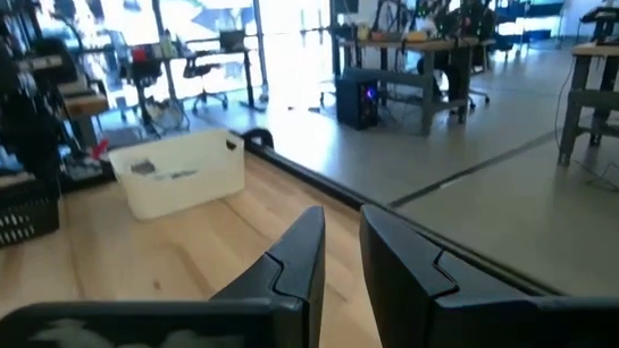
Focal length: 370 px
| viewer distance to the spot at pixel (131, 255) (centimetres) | 47 |
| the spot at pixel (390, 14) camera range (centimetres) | 372 |
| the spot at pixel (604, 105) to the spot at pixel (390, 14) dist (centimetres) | 215 |
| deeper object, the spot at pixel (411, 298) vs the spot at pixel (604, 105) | spot at pixel (604, 105) |
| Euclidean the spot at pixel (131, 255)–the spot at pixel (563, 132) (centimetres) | 296 |
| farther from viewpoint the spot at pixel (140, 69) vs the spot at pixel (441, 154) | spot at pixel (140, 69) |
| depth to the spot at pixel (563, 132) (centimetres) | 258 |
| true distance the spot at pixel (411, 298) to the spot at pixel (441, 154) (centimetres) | 306 |
